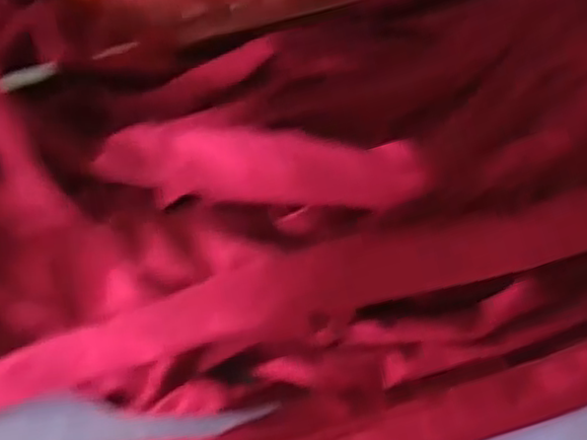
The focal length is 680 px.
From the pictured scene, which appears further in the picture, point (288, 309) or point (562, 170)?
point (562, 170)

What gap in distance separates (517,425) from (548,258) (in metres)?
0.087

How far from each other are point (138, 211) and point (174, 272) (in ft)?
0.149

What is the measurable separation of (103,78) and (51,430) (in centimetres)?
24.6

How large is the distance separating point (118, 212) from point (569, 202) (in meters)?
0.243

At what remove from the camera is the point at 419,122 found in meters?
0.385

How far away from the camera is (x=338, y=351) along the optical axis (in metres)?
0.337

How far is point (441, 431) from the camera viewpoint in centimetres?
32.3

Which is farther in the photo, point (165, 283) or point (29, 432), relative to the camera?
point (29, 432)

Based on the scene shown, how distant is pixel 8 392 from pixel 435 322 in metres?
0.218

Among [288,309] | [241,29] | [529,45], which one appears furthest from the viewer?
[241,29]

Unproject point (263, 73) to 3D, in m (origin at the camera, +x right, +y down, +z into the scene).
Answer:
(-0.019, -0.091, 0.423)

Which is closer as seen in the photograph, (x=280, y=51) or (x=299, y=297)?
(x=299, y=297)

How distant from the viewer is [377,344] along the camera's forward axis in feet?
1.107

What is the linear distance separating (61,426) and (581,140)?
33.3cm

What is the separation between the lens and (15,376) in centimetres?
35.8

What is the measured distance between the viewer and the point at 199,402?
0.348m

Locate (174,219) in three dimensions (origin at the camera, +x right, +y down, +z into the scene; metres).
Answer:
(-0.062, 0.000, 0.365)

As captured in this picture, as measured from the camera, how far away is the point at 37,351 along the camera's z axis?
354 millimetres

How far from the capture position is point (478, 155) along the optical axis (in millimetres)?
374

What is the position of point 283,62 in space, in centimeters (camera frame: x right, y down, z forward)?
(-0.6, -10.0, 42.8)

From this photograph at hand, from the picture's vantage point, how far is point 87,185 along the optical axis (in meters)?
0.387

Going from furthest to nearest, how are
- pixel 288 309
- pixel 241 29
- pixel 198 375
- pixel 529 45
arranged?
pixel 241 29, pixel 529 45, pixel 198 375, pixel 288 309
